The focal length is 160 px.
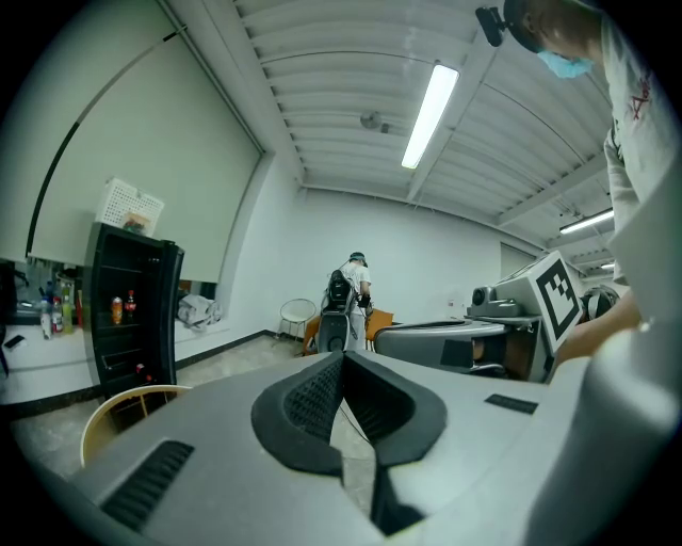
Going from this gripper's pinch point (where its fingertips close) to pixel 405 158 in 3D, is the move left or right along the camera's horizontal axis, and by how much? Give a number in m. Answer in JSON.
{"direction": "right", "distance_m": 0.681}

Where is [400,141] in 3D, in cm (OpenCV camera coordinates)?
(70.4, -163.8, 165.2)

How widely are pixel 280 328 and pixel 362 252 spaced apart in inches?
74.51

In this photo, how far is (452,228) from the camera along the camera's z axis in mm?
2614

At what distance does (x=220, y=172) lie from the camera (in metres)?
1.25

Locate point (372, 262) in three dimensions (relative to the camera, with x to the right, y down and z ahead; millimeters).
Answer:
(458, -123, 2605)

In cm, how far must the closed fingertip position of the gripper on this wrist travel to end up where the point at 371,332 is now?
228.9

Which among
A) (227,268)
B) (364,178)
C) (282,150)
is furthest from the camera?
(364,178)

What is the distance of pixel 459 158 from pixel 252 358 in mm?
3651

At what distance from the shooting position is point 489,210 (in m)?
2.37

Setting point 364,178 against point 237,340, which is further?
point 364,178

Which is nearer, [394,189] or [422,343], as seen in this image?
[422,343]

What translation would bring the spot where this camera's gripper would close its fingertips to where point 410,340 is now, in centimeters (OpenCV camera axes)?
(4.3, 0.1, 0.2)

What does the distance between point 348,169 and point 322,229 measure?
1128mm

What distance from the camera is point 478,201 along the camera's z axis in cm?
225.1

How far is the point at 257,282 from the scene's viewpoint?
206.6cm

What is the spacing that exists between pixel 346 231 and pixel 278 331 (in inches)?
80.60

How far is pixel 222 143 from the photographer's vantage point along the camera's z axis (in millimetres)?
1133

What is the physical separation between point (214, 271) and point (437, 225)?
3.44 meters

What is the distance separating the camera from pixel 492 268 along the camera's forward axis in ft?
8.13

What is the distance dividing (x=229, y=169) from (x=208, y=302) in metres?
1.43

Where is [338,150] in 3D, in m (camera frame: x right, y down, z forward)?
(-0.091, -1.762, 2.046)

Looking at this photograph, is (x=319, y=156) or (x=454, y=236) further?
(x=454, y=236)

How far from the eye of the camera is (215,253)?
1.49 meters

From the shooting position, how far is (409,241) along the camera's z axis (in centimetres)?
261.9

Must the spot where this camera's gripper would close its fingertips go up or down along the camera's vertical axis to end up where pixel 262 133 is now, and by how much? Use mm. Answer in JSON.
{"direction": "up", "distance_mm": 1735}

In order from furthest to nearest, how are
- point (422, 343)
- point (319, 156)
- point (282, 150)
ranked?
point (319, 156) → point (282, 150) → point (422, 343)
